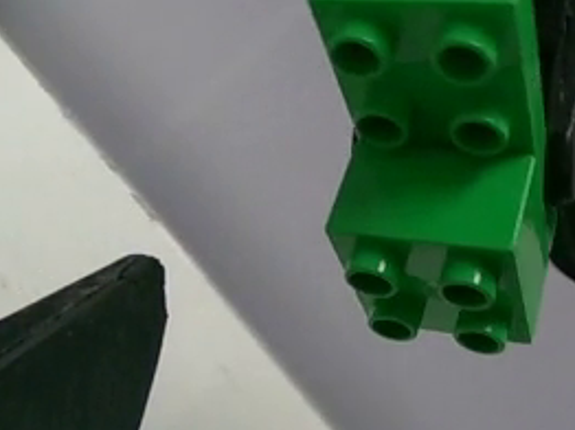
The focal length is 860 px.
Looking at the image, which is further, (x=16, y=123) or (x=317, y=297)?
(x=317, y=297)

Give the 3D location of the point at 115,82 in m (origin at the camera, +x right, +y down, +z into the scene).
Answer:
(-0.146, -0.116, 0.776)

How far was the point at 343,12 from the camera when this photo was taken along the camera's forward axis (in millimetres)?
123

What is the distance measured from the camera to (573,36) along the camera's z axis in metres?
0.160

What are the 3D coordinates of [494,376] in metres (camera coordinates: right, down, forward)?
(0.178, 0.139, 0.729)

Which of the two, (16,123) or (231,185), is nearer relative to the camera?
(16,123)

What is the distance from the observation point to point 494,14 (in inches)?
4.48

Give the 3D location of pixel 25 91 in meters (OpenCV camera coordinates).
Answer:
(-0.203, -0.098, 0.712)

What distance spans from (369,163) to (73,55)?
68.3 cm

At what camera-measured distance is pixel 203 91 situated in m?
0.748

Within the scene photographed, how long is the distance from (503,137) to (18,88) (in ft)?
2.077

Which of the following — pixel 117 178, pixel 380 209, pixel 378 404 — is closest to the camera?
pixel 380 209

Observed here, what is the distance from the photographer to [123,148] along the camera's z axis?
2.590 ft

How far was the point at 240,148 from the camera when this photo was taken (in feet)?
2.463

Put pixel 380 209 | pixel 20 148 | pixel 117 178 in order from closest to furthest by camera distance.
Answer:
pixel 380 209
pixel 20 148
pixel 117 178

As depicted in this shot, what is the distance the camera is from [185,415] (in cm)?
62.2

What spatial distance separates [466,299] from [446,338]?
24.32 inches

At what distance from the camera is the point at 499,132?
0.127 metres

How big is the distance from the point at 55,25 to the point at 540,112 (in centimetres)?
70.4

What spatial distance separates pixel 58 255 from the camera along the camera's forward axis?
2.067 ft

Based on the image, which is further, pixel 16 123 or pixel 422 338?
pixel 422 338

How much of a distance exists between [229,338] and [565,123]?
0.579 metres

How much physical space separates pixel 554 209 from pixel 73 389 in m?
0.088
